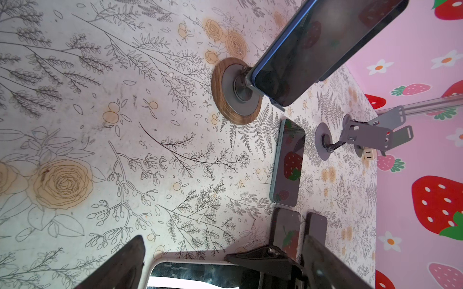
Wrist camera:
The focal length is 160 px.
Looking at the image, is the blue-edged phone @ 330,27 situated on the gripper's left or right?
right
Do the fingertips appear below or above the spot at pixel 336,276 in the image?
above
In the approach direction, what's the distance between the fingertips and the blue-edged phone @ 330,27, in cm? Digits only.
11.8
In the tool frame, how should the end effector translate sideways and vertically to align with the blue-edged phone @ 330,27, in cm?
9.9 to the right / 11.6 up
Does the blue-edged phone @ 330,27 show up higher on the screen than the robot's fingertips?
yes
